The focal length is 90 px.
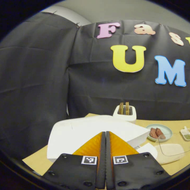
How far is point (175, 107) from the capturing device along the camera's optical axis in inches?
20.88

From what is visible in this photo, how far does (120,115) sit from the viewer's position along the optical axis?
1.520 ft

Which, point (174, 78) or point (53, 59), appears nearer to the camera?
point (174, 78)

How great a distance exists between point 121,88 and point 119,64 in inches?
10.88

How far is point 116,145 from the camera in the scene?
9.4cm

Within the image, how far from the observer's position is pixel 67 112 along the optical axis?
44.20 inches

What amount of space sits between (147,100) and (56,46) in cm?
119.4

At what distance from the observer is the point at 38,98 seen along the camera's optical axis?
0.716m

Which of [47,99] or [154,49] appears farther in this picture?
[47,99]

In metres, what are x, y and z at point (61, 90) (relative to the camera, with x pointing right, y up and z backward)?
(-0.413, 0.064, -0.972)

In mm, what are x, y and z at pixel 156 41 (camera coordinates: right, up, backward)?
(602, 642, -517)

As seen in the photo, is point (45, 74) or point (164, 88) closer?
point (164, 88)

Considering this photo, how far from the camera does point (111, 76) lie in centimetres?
80.2

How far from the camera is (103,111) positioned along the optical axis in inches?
35.24

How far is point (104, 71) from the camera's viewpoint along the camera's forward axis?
825mm

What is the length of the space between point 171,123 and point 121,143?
0.789 m

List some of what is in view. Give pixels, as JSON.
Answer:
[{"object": "smooth white rice cooker", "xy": [82, 132]}]

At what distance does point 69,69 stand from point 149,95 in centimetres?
100.1
